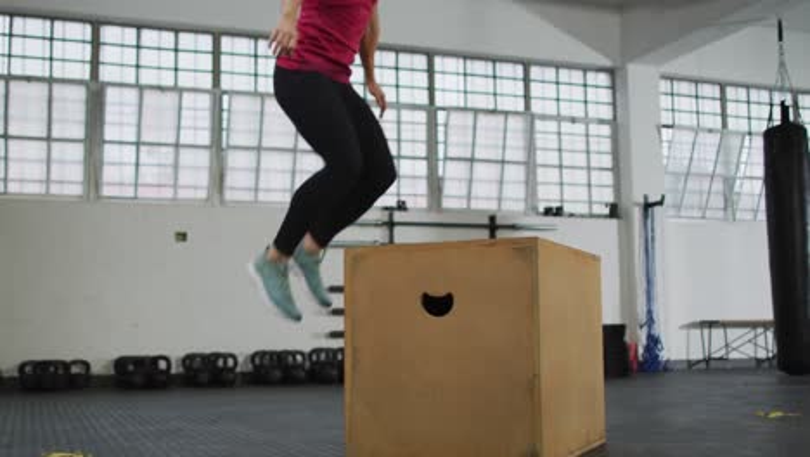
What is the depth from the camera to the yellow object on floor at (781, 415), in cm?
518.0
